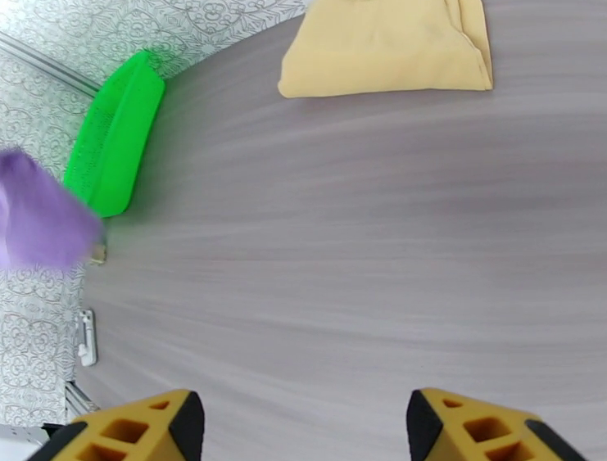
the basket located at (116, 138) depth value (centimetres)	53.2
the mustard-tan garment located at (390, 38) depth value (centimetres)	30.6
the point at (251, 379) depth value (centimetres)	33.6
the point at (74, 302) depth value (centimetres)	67.9
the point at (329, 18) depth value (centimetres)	35.0
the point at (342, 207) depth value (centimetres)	33.6
